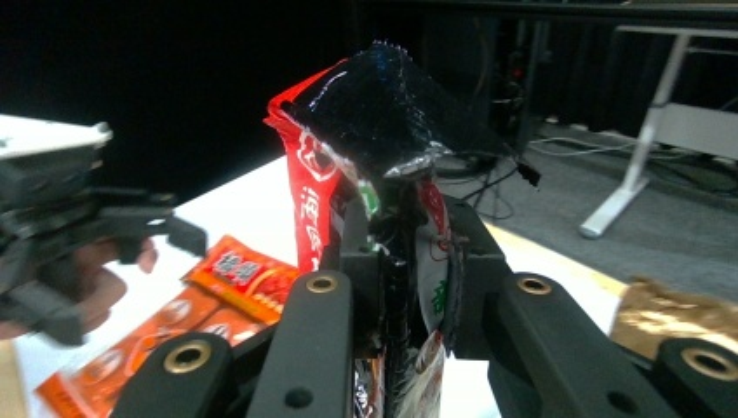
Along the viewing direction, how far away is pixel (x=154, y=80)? ~111.4 centimetres
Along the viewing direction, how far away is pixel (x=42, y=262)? ~22.5 centimetres
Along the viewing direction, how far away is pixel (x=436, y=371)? ~9.0 centimetres
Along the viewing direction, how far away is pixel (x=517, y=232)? ~145.6 centimetres
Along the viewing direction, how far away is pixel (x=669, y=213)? ~145.9 centimetres
